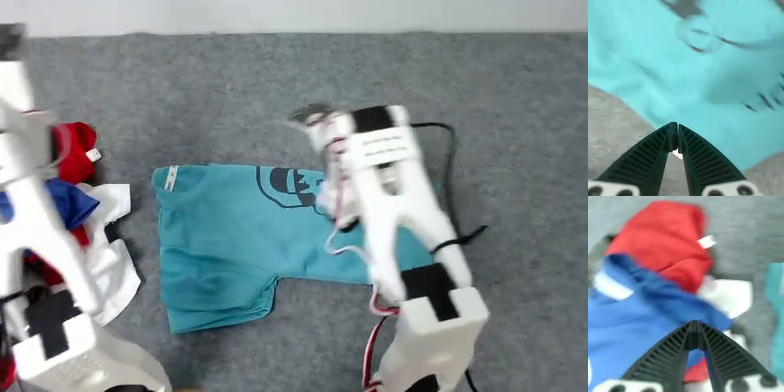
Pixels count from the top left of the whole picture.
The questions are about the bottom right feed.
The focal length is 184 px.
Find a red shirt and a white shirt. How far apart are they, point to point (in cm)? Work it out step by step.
Red shirt: at (667, 236), depth ~ 24.0 cm
White shirt: at (728, 291), depth ~ 22.9 cm
Offset across the image ~ 10.6 cm
Depth offset = 24.0 - 22.9 = 1.1 cm
Total distance = sqrt(offset across the image**2 + depth offset**2) = sqrt(10.6**2 + 1.1**2) = 10.7 cm
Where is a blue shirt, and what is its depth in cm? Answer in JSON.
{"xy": [630, 318], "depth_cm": 17.6}
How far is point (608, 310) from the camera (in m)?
0.177
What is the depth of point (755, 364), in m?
0.086
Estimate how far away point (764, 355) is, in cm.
25.9
